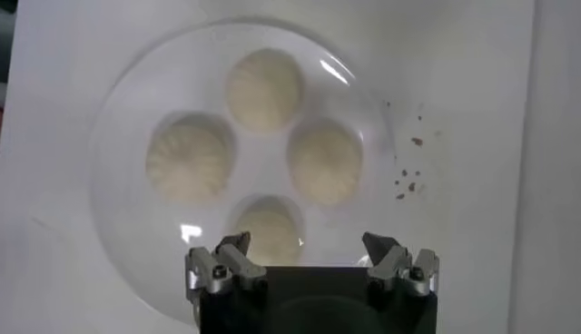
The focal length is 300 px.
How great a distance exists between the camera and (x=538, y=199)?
1.234 ft

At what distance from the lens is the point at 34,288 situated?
0.298 meters

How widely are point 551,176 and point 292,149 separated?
1.030 ft

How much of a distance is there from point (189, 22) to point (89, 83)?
12.2cm

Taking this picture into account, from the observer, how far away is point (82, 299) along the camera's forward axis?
30.5 cm

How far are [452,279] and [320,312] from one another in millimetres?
322

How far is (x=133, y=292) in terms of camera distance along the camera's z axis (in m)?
0.309

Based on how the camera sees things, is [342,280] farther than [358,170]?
No

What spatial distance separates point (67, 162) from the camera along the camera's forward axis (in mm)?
303

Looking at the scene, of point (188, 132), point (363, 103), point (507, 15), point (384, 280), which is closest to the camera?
point (384, 280)

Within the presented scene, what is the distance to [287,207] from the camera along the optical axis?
0.337 metres

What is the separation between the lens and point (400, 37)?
36.3 cm

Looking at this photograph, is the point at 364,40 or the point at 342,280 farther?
the point at 364,40

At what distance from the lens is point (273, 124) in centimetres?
33.2

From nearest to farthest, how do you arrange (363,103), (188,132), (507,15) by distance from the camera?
(188,132)
(363,103)
(507,15)

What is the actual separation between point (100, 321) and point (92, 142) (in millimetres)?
185

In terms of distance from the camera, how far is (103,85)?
0.309 m

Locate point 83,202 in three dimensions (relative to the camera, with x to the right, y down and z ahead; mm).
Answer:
(-215, 33, 305)

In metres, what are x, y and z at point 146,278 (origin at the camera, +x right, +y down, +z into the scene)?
(-0.155, 0.113, 0.314)

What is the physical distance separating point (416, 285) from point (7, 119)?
0.387m

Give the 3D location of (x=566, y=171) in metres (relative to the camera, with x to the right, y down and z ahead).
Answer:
(0.313, 0.001, 0.343)

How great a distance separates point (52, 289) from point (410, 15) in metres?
0.498

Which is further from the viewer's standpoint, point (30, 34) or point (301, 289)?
point (30, 34)
